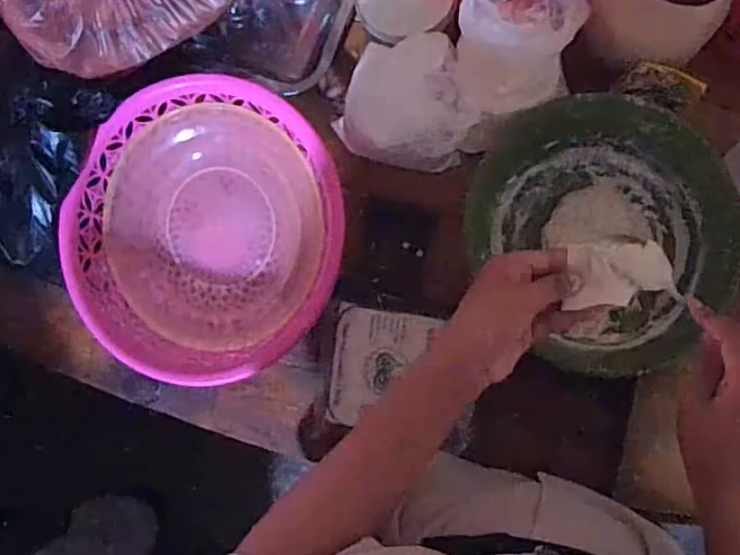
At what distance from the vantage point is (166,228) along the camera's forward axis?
66.4 cm

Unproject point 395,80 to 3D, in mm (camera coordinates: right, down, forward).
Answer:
(18, -158, 548)

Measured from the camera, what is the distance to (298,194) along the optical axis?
2.036ft

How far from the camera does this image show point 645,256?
44.5 centimetres

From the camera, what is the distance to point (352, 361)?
0.602 metres

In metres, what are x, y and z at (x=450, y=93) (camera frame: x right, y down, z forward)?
(0.067, -0.155, 0.570)

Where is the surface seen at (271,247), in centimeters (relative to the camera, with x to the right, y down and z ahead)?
(-9.3, -2.6, 64.8)

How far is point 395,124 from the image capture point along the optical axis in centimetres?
55.1

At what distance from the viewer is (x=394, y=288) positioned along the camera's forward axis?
635mm

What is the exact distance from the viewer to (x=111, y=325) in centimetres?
59.1

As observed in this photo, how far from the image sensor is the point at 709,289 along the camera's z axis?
58.5 cm

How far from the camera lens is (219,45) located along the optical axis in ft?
2.271
